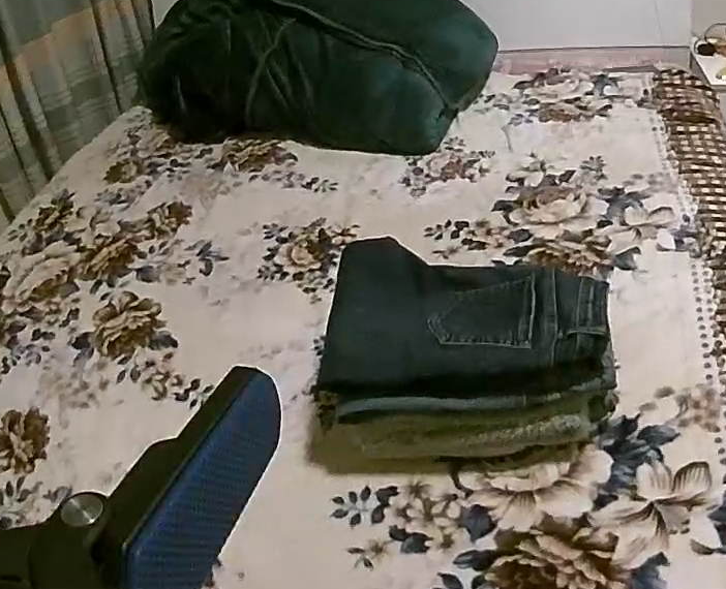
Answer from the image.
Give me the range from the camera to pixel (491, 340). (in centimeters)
About 69.9cm

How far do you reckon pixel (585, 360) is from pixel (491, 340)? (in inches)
About 4.2in

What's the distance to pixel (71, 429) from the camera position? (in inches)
About 38.3in

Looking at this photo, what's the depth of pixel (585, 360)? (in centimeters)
About 66.2cm

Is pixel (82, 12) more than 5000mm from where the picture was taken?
No

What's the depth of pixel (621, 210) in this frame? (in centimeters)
About 112.7cm

